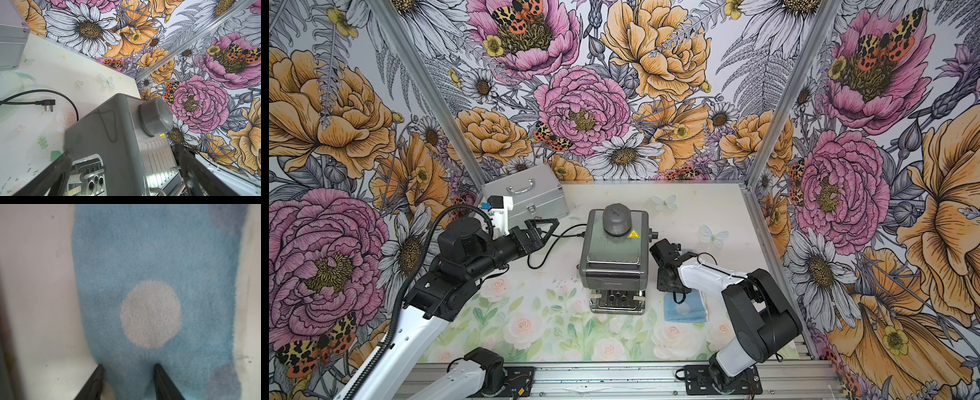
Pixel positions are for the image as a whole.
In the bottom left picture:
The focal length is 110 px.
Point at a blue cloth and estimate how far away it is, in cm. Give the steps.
Pixel: (152, 263)
Endpoints: (79, 302), (234, 302)
Span in the image = 234 - 79 = 155 px
True span ≈ 12.7 cm
Distance from the camera = focal length * true span / span in the image = 110 * 12.7 / 155 = 9.0 cm
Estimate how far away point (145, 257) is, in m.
0.084
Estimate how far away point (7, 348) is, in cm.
9.3
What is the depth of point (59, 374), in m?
0.098
